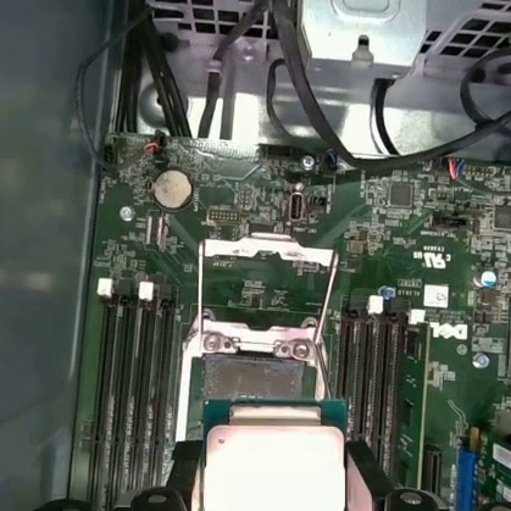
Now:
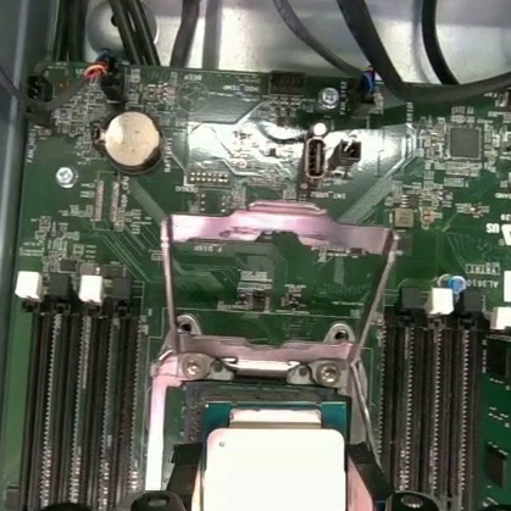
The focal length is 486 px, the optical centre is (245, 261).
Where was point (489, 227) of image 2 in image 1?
[415, 254]
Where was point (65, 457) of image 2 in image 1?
[123, 403]
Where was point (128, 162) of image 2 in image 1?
[170, 205]
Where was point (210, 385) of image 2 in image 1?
[222, 357]
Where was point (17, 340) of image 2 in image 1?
[92, 324]
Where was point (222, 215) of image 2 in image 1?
[232, 242]
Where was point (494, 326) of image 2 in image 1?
[410, 321]
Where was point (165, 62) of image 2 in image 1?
[194, 130]
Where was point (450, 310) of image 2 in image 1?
[381, 310]
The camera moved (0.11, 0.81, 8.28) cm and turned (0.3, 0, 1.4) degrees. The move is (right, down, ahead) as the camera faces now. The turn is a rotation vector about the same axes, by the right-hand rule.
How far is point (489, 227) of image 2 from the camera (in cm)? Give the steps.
In image 1: (415, 254)
Lens distortion: small
Without the rotation = (415, 254) rotated by (-0.3, 0, -1.4) degrees = (415, 252)
Shift in x = 415 - 489 = -74 px
Pixels from centre = 415 - 245 = 170 px
Depth = (focal length * move right - pixels from centre * move ahead) / shift = (486 * 0.11 - 170 * 8.28) / (-74) = (53.46 - 1407.6) / (-74) = -1354.14 / (-74) = 18.3 cm
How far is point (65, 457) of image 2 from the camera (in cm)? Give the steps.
In image 1: (123, 403)
Lens distortion: small
Without the rotation = (123, 403) rotated by (-0.3, 0, -1.4) degrees = (126, 409)
Shift in x = 126 - 65 = 61 px
Pixels from centre = 126 - 245 = -119 px
Depth = (focal length * move right - pixels from centre * move ahead) / shift = (486 * 0.11 - (-119) * 8.28) / 61 = (53.46 - (-985.32)) / 61 = 1038.78 / 61 = 17.0 cm
